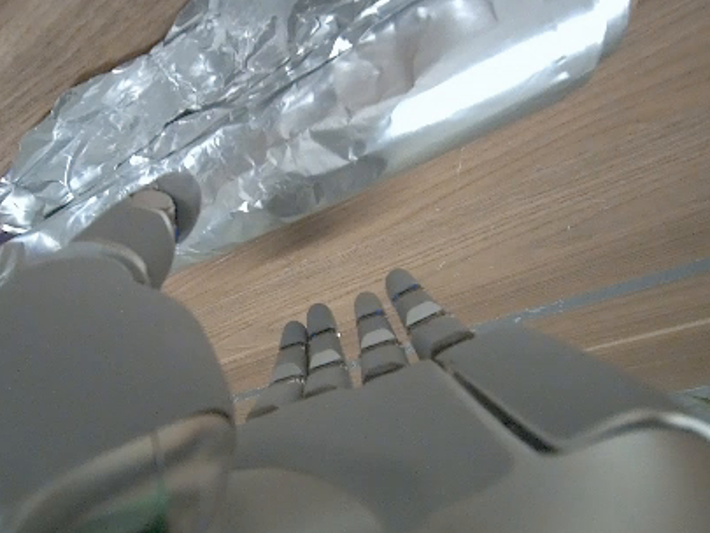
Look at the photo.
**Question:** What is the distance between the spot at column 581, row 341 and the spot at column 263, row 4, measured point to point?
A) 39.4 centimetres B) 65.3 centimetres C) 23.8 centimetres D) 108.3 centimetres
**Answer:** A

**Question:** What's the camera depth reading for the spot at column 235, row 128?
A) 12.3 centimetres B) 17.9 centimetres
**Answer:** B

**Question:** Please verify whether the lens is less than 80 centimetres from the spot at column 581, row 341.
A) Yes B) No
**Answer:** A

